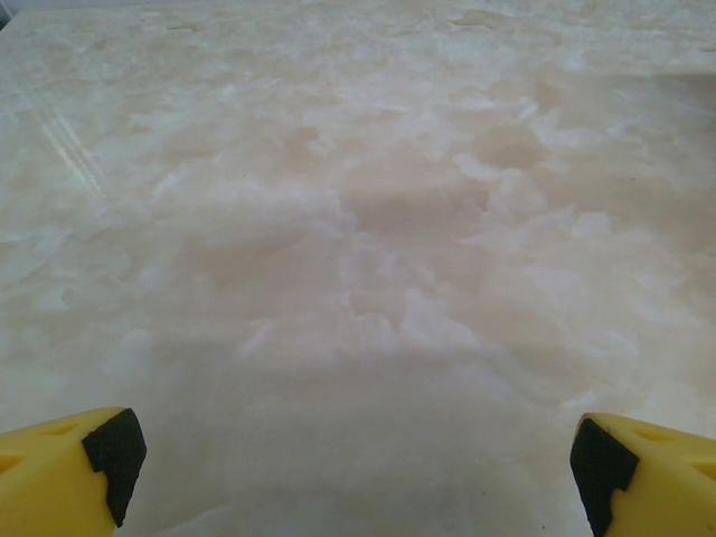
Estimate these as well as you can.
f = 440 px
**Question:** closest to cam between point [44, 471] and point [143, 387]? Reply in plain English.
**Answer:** Point [44, 471].

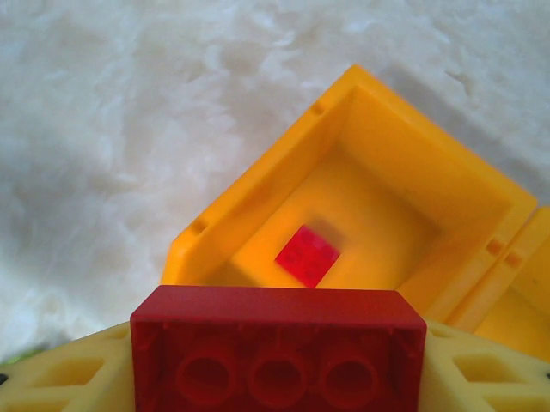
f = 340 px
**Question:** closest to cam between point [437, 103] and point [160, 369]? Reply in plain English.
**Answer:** Point [160, 369].

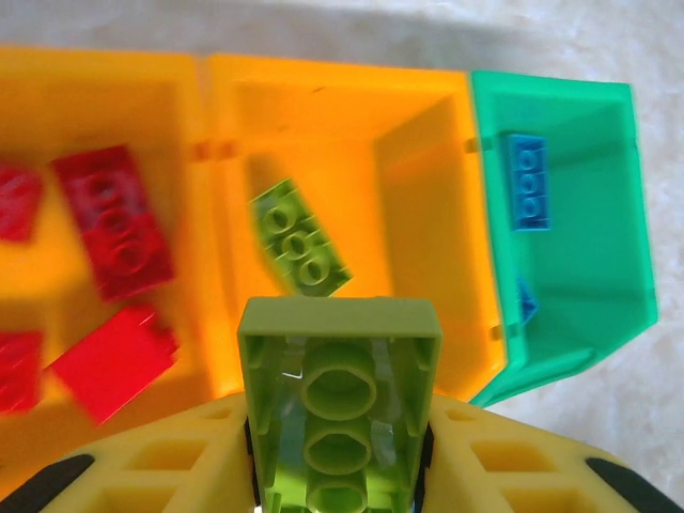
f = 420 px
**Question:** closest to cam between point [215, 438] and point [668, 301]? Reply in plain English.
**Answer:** Point [215, 438].

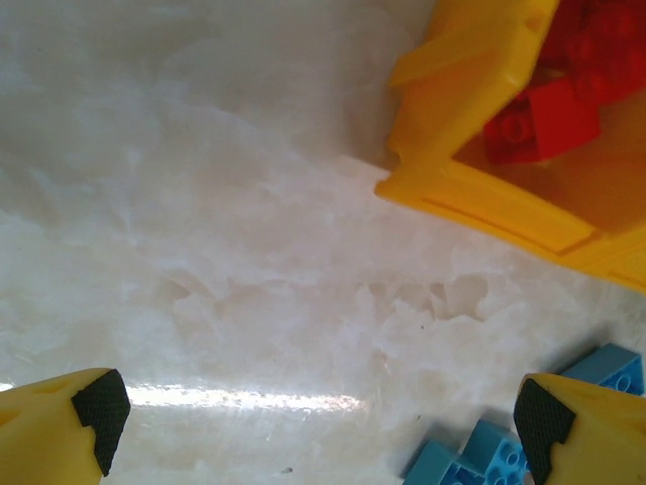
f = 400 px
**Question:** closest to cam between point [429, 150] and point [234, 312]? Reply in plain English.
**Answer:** Point [429, 150].

